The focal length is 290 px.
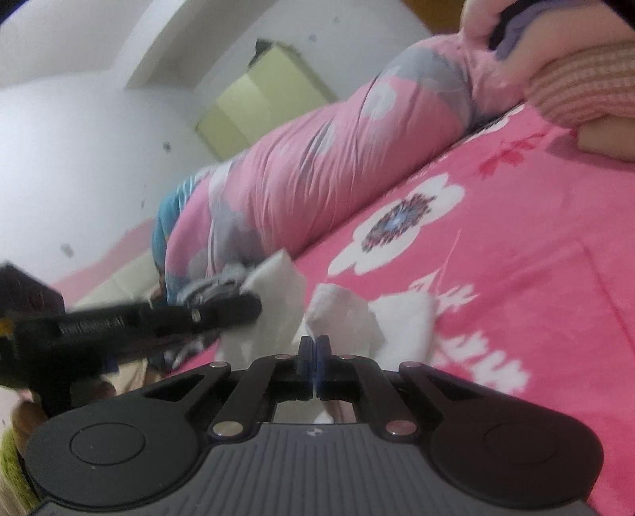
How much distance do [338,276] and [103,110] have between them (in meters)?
2.370

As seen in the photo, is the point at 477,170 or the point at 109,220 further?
the point at 109,220

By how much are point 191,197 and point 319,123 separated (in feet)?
1.349

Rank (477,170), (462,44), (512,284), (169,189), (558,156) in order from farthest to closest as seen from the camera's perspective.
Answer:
(169,189) > (462,44) > (477,170) > (558,156) > (512,284)

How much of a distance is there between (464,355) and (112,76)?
3.025 metres

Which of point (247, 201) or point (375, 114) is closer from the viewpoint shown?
point (375, 114)

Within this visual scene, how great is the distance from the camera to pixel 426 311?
172mm

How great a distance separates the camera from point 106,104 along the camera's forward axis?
1.605 meters

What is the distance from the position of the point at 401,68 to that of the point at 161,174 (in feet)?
5.997

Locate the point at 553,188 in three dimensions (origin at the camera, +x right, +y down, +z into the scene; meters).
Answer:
(0.226, -0.081, 0.206)

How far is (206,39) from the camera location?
2.084 m

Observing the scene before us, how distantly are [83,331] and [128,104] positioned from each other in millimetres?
2627

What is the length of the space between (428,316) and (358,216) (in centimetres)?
47.4

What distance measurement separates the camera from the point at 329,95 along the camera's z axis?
202.9 cm

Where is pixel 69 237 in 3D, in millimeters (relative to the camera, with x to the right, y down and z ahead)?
(-1312, -190, 1156)

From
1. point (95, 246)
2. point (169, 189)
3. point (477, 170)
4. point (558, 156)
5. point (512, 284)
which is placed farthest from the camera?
point (169, 189)

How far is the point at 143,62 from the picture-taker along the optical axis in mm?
1633

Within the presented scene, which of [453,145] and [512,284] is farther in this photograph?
[453,145]

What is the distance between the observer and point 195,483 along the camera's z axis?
3.9 centimetres

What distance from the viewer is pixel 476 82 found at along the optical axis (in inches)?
20.31

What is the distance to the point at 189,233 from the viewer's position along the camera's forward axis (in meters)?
0.770

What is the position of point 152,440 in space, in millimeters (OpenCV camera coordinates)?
(-34, 34, 47)

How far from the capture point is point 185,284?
33.53 inches
